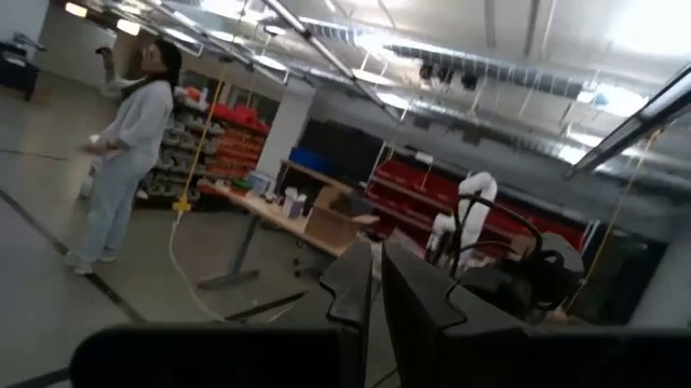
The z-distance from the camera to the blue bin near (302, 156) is 197.4 in.
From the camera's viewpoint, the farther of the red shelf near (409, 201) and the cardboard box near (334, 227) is the red shelf.
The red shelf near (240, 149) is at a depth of 183.1 in.
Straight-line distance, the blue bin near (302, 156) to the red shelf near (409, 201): 64.5 in.
